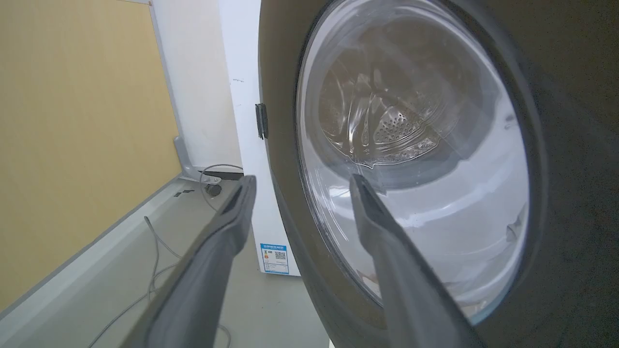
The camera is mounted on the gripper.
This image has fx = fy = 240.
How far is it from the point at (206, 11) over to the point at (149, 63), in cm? The segment joining the point at (206, 11) and the point at (149, 63) has a length of 28.9 cm.
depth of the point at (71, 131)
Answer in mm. The point at (71, 131) has a depth from the camera of 642 mm.
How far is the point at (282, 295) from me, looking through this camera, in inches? Relative to the camera, the point at (282, 295) sits at a depth of 24.5 in.
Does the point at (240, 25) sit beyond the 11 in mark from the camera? yes
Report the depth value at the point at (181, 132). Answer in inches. The point at (181, 132) lies at roughly 42.2 in from the camera.
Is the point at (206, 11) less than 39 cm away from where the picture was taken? no
